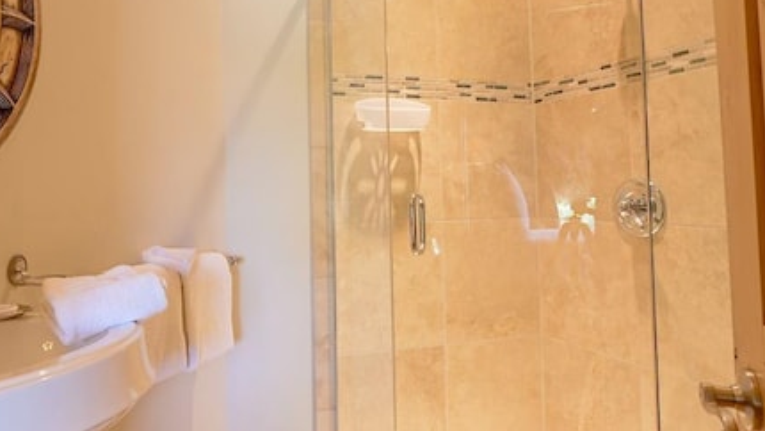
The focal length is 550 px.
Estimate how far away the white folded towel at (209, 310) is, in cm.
141.1
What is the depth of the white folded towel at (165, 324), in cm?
131.2
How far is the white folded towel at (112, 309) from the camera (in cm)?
99.6
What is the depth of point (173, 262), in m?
1.392
